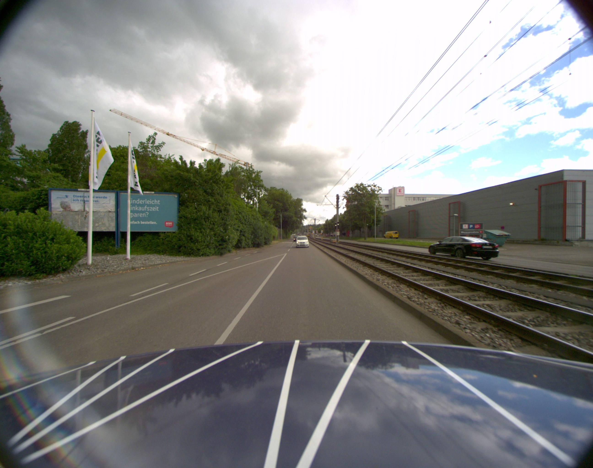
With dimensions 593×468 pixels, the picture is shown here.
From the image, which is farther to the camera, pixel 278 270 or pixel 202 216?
pixel 202 216

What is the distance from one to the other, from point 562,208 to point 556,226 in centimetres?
225

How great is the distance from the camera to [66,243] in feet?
25.1

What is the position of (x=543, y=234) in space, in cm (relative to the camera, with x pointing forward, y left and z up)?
(2767, -3267, 23)

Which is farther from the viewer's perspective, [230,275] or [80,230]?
[80,230]

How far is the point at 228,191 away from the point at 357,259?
15.1 metres

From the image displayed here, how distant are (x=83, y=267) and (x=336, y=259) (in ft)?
40.4

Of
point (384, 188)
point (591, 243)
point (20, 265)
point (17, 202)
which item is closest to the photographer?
point (20, 265)

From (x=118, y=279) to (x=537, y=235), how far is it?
44461mm

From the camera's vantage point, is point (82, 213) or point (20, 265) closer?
point (20, 265)

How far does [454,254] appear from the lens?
1358cm

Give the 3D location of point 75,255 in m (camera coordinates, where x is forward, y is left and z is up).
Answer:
(7.69, 8.22, -0.71)

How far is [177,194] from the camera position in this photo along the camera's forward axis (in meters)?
14.8

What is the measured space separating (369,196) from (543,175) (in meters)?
26.4

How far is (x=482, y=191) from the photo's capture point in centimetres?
3682

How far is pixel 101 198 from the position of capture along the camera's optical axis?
13967mm

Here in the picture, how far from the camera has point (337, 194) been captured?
30.5 metres

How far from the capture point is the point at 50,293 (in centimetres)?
630

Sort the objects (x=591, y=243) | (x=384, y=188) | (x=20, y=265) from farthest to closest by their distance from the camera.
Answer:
(x=384, y=188) > (x=591, y=243) > (x=20, y=265)

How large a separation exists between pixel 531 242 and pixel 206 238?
40.6m

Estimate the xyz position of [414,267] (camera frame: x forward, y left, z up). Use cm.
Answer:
(922, -519, -140)

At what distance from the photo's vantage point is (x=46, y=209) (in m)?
13.7

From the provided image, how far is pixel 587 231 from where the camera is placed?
26.4 metres
